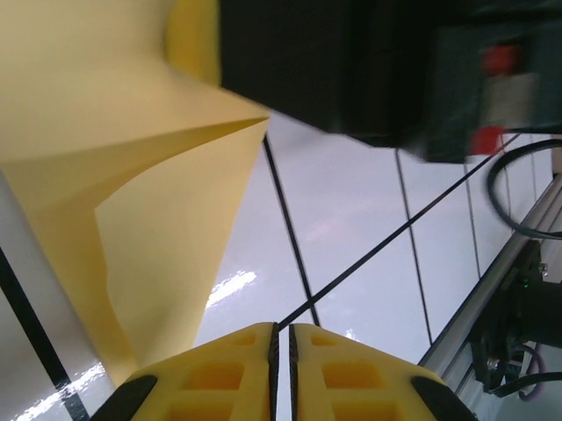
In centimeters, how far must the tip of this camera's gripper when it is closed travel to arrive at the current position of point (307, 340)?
1.7

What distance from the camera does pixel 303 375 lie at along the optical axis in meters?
0.064

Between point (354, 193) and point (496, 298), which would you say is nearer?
point (354, 193)

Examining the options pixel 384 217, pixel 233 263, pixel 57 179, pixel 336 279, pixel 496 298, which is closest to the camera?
pixel 57 179

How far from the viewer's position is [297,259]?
164 mm

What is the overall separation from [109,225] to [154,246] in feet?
0.053

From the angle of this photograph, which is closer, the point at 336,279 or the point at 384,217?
the point at 336,279

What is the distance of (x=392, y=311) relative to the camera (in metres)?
0.220

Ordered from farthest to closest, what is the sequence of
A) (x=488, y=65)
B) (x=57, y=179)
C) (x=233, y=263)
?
(x=233, y=263) > (x=57, y=179) > (x=488, y=65)

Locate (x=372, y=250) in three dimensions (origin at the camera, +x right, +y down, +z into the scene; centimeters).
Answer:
(5.5, 2.2, 20.4)

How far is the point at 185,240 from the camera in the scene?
0.127 meters

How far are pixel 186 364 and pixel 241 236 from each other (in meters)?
0.077

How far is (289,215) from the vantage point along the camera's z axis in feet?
0.524

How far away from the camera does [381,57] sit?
0.277 feet

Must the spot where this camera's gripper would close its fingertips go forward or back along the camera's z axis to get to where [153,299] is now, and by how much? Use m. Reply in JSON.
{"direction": "forward", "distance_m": 0.025}

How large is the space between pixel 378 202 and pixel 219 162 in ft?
0.360

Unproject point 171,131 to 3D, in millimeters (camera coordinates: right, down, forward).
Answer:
(-38, -29, 122)

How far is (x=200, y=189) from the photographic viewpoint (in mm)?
130

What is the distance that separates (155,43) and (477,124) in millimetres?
104

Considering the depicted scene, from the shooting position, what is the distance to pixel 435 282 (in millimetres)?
259

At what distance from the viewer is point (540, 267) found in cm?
41.7

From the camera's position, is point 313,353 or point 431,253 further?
point 431,253

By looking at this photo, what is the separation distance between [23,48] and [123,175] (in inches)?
1.66

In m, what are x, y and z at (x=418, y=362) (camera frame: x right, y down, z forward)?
(0.099, 0.107, 0.244)

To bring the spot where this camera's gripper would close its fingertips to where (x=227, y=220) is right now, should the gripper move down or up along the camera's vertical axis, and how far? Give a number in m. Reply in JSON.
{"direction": "up", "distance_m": 0.031}

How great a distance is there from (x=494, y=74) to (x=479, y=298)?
30.7cm

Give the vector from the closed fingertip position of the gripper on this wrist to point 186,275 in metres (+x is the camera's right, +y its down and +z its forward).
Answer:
(-0.035, -0.011, 0.033)
